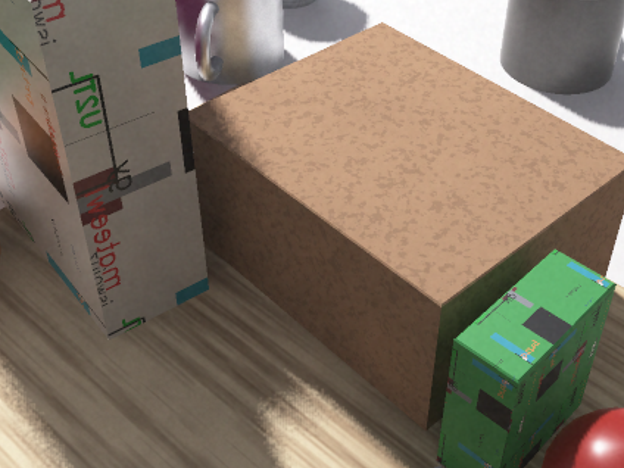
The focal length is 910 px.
| the box near (398, 200) distance from the mug near (562, 25) | 260 mm |
| Euclidean pixel (24, 71)–pixel (483, 192) | 213 mm |
| depth diff the mug near (562, 25) - the box near (398, 200) | 185 mm |
| nearest to cam (pixel (543, 399)|pixel (309, 150)) | pixel (543, 399) |
| pixel (589, 395) depth estimate | 447 mm |
| pixel (589, 395) to pixel (543, 399) dist | 74 mm |
| estimated depth of pixel (49, 158) | 422 mm |
